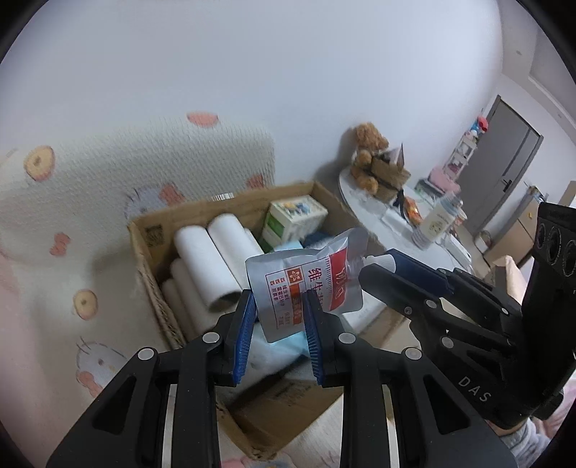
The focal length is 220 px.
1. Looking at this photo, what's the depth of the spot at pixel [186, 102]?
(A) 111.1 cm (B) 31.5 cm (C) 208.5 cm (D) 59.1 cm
(B) 31.5 cm
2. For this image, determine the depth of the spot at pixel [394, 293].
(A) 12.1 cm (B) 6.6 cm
(A) 12.1 cm
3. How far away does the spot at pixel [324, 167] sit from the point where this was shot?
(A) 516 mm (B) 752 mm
(B) 752 mm
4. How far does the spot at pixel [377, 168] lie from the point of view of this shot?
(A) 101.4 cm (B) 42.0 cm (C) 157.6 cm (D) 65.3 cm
(D) 65.3 cm
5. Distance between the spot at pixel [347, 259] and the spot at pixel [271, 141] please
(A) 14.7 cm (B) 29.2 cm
(B) 29.2 cm
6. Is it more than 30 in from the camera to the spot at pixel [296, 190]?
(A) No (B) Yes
(A) No
